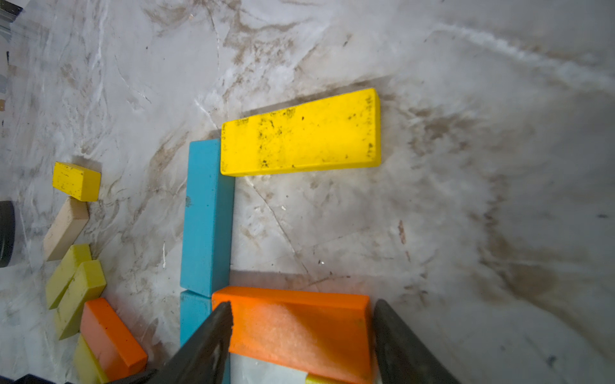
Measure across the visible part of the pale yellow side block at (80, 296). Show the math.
Real size ~ 9.5 cm
Edge pixels: (59, 339), (99, 261)
Size in pixels = sqrt((99 - 59)**2 + (339 - 261)**2) = 88 px
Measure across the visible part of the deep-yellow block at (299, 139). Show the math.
Real size ~ 3.0 cm
Edge pixels: (297, 105), (302, 171)
Size in pixels = sqrt((302 - 297)**2 + (171 - 105)**2) = 66 px
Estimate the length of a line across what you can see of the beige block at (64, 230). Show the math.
Real size ~ 3.3 cm
Edge pixels: (52, 224), (76, 237)
Size in pixels = sqrt((76 - 52)**2 + (237 - 224)**2) = 27 px
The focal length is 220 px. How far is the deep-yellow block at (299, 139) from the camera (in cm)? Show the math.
Distance from the camera = focal length * real size / size in pixels = 220 * 3.0 / 66 = 10.0 cm
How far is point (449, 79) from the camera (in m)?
0.089
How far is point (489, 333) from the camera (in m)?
0.079
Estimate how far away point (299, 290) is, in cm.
11.6
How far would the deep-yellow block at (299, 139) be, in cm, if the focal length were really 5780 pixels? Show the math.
Distance from the camera = focal length * real size / size in pixels = 5780 * 3.0 / 66 = 262.7 cm
